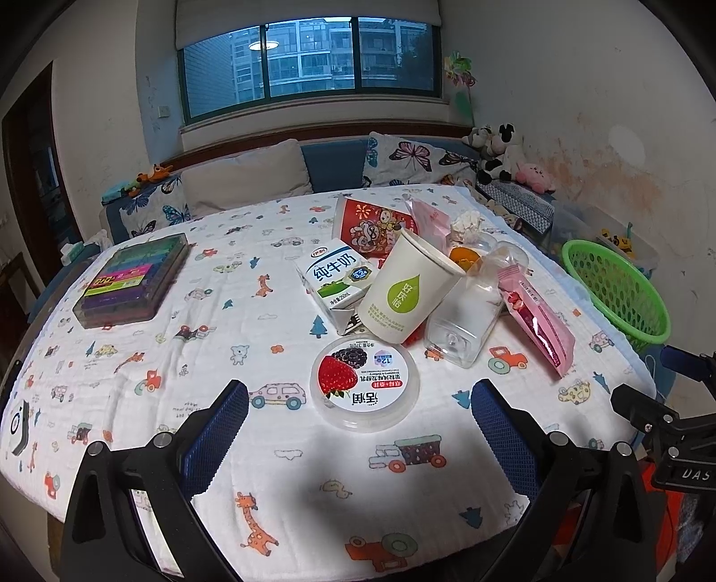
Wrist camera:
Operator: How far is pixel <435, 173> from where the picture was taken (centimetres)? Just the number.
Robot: 118.9
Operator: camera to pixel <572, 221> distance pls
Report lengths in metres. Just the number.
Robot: 0.711
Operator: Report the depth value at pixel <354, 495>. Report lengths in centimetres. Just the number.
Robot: 15.9
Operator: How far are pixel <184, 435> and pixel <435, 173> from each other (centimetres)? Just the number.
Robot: 138.0
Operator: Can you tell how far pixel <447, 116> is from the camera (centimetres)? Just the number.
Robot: 172.9
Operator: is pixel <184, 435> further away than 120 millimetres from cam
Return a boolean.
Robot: False
